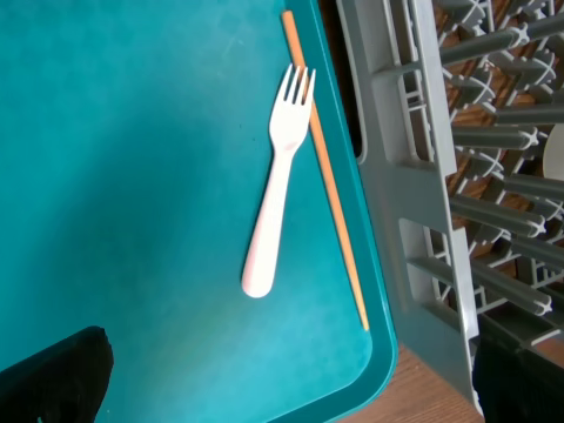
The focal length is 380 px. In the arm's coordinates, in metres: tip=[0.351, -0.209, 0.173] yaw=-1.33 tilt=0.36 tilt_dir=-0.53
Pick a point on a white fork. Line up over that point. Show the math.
White fork: at (290, 112)
Where the gripper would land: (226, 211)
Offset right in the image ≈ 0.042 m
Offset up in the image ≈ 0.067 m
Image right, in the arm's axes = (cos(yaw), sin(yaw)) = (cos(-1.33), sin(-1.33)) = (0.238, -0.971)
Image up, in the arm's axes = (-sin(yaw), cos(yaw)) = (0.971, 0.238)
Move = offset right * image right + offset up * image up = 0.042 * (0.238, -0.971) + 0.067 * (0.971, 0.238) = (0.075, -0.025) m
New position = tip + move = (0.351, -0.209) + (0.075, -0.025) = (0.426, -0.234) m
Distance to move = sqrt(0.075^2 + (-0.025)^2) = 0.079 m
Lined up to begin with (within 0.02 m)? 0.079 >= 0.02, so no
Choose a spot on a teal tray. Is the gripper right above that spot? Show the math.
Teal tray: at (95, 100)
Where the gripper would land: (226, 211)
Offset right in the image ≈ -0.077 m
Offset up in the image ≈ 0.070 m
Image right, in the arm's axes = (cos(yaw), sin(yaw)) = (cos(-1.33), sin(-1.33)) = (0.238, -0.971)
Image up, in the arm's axes = (-sin(yaw), cos(yaw)) = (0.971, 0.238)
Move = offset right * image right + offset up * image up = -0.077 * (0.238, -0.971) + 0.070 * (0.971, 0.238) = (0.050, 0.091) m
New position = tip + move = (0.351, -0.209) + (0.050, 0.091) = (0.401, -0.118) m
Distance to move = sqrt(0.050^2 + 0.091^2) = 0.104 m
Lined up (within 0.02 m)? 0.104 >= 0.02, so no
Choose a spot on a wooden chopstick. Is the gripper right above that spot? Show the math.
Wooden chopstick: at (288, 21)
Where the gripper would land: (226, 211)
Offset right in the image ≈ 0.040 m
Offset up in the image ≈ 0.123 m
Image right, in the arm's axes = (cos(yaw), sin(yaw)) = (cos(-1.33), sin(-1.33)) = (0.238, -0.971)
Image up, in the arm's axes = (-sin(yaw), cos(yaw)) = (0.971, 0.238)
Move = offset right * image right + offset up * image up = 0.040 * (0.238, -0.971) + 0.123 * (0.971, 0.238) = (0.129, -0.010) m
New position = tip + move = (0.351, -0.209) + (0.129, -0.010) = (0.480, -0.219) m
Distance to move = sqrt(0.129^2 + (-0.010)^2) = 0.129 m
Lined up (within 0.02 m)? 0.129 >= 0.02, so no
